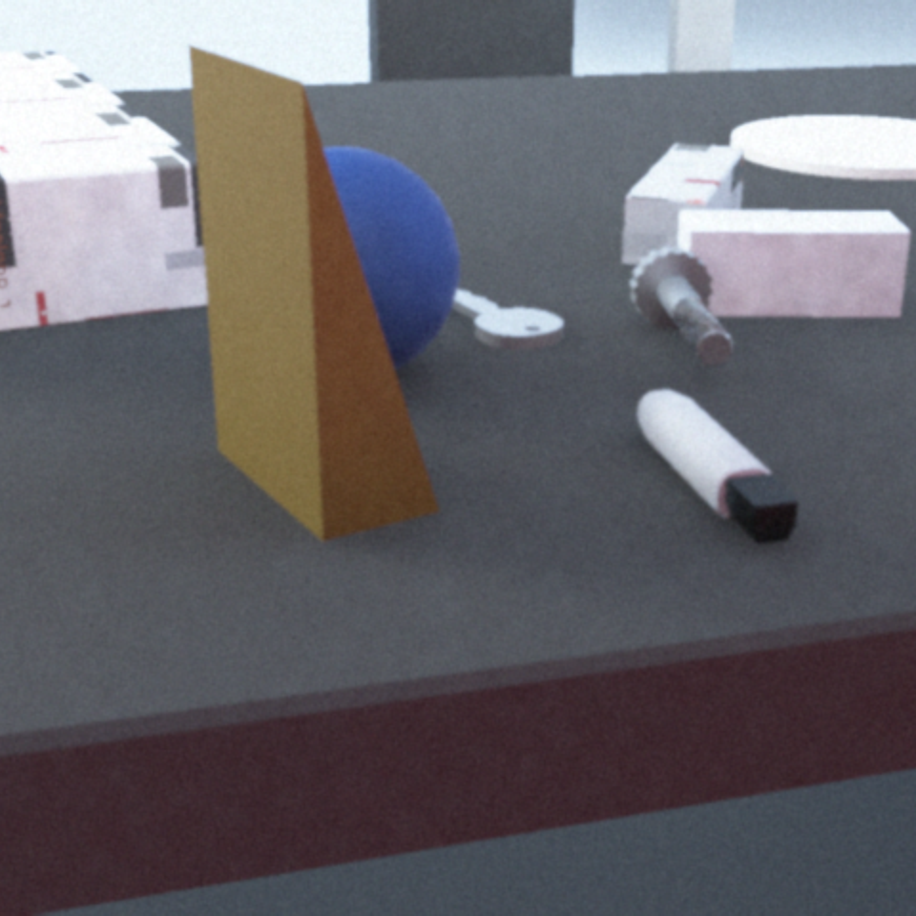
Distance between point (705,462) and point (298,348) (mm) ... 74 millimeters
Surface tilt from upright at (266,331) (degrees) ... 0°
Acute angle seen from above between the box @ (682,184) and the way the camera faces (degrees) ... 18°
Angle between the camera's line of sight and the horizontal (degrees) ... 23°
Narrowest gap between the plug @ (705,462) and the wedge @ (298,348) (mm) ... 45 millimeters
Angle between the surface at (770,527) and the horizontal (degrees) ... 90°
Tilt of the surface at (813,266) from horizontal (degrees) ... 90°
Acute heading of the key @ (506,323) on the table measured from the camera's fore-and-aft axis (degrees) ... 30°
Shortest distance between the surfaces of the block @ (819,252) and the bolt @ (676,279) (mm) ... 5 millimeters
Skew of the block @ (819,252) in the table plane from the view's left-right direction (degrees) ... 1°
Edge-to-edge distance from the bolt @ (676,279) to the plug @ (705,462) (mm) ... 24 millimeters
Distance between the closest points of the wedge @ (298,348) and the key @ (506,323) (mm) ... 60 millimeters
